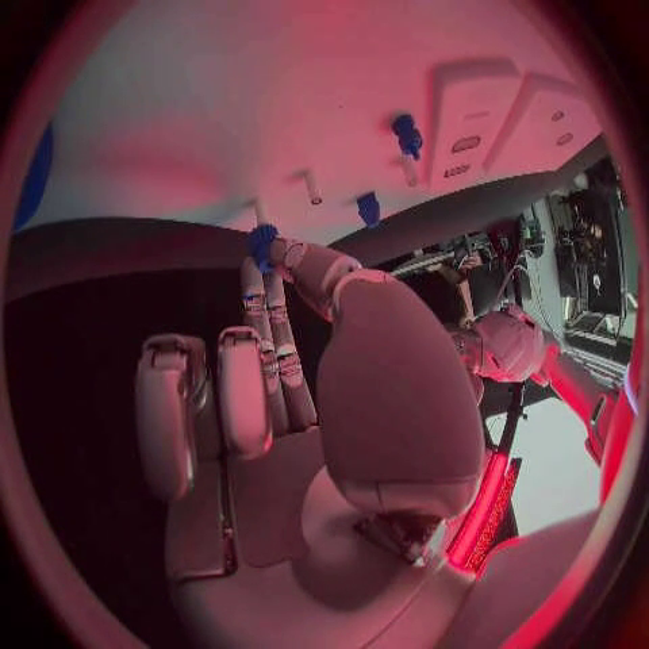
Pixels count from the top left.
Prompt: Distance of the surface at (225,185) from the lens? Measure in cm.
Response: approximately 9.3 centimetres

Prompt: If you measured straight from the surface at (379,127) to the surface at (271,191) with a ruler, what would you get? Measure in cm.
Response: approximately 8.0 centimetres

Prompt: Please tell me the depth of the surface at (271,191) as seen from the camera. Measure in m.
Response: approximately 0.115 metres

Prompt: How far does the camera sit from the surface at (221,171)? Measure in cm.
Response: approximately 8.0 centimetres

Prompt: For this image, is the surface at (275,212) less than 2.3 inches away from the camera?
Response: no

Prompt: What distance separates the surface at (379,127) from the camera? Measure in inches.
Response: approximately 3.1 inches

